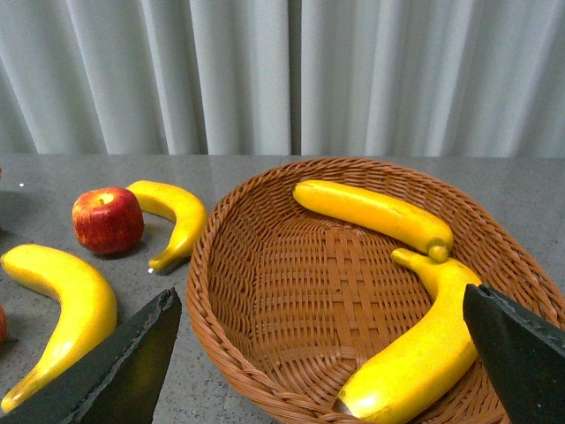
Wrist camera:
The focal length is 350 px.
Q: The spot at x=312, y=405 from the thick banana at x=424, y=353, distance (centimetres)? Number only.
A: 9.0
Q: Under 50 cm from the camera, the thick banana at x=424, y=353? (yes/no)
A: Yes
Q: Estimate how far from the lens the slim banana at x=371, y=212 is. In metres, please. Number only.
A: 0.371
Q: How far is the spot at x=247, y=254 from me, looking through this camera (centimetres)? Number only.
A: 34.3
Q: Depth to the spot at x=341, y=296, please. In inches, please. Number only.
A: 12.3
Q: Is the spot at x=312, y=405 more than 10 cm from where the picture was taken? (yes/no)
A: Yes
